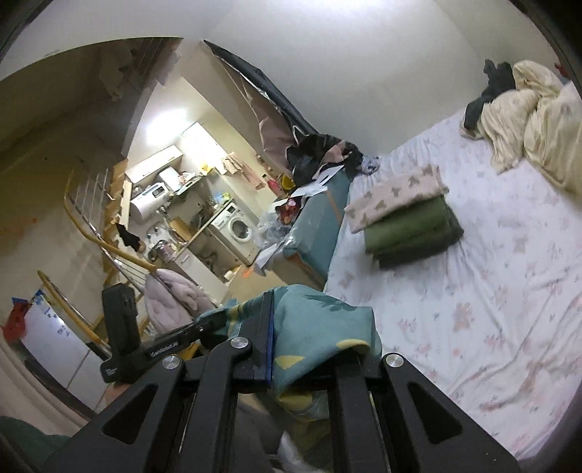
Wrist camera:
Query: Estimate depth: point (199,252). In metres, please.
Result: Depth: 2.88 m.
Query: How far off is point (310,212) from whoever took this picture, in metres?
Result: It's roughly 0.94 m from the lens.
Query: Tell me: point (303,219) or point (279,253), which is nearer the camera?
Result: Point (303,219) is in front.
Query: Compute the depth of point (379,152) in camera coordinates. In metres, please.
Result: 1.55 m or so.
